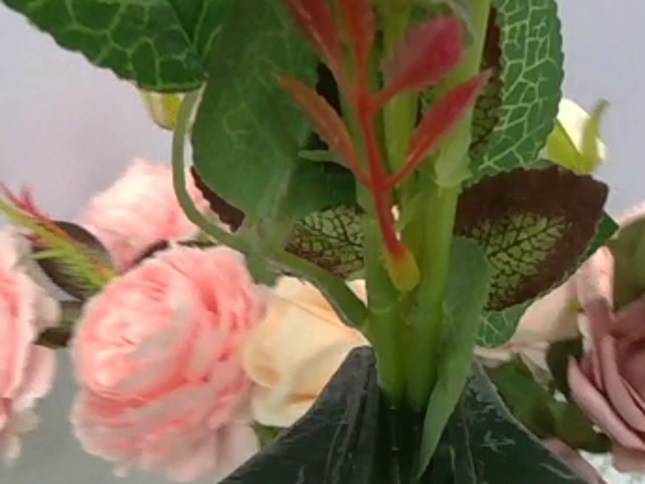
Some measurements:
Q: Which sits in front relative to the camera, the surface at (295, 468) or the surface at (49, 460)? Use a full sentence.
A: Of the surface at (295, 468) and the surface at (49, 460), the one in front from the camera's view is the surface at (295, 468).
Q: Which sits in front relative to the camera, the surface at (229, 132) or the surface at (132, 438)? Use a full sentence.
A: Of the surface at (229, 132) and the surface at (132, 438), the one in front from the camera's view is the surface at (229, 132).
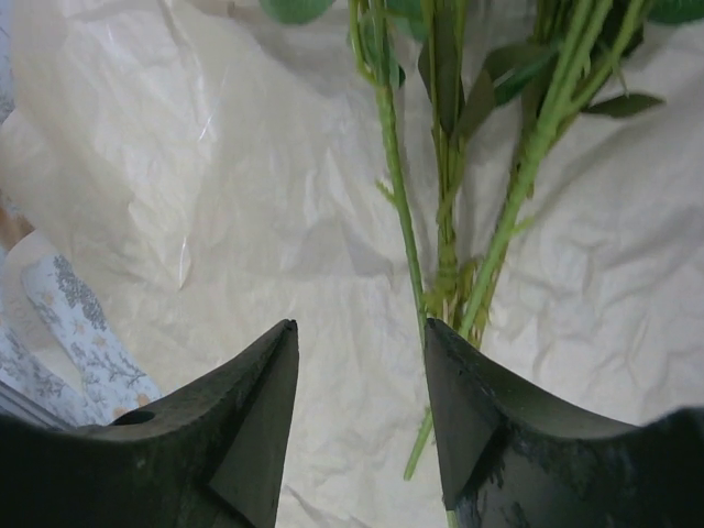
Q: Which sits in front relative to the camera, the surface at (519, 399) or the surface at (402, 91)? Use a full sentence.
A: Of the surface at (519, 399) and the surface at (402, 91), the one in front from the camera's view is the surface at (519, 399).
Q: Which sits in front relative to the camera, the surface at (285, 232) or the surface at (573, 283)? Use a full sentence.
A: Of the surface at (285, 232) and the surface at (573, 283), the one in front from the camera's view is the surface at (573, 283).
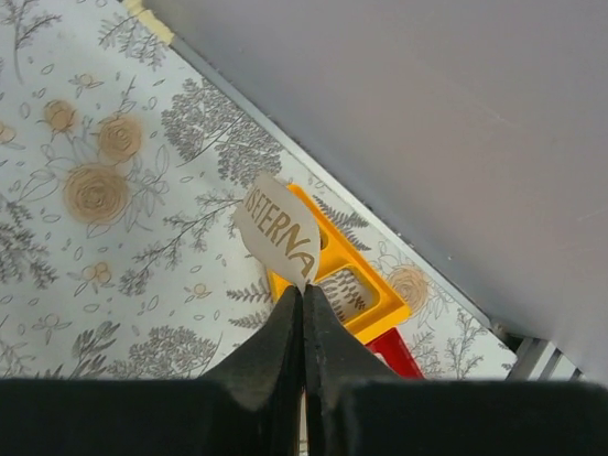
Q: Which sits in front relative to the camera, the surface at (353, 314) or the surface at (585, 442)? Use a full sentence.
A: Of the surface at (353, 314) and the surface at (585, 442), the one in front from the camera's view is the surface at (585, 442).
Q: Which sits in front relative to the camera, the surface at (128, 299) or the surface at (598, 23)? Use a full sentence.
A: Of the surface at (128, 299) and the surface at (598, 23), the one in front from the camera's view is the surface at (598, 23).
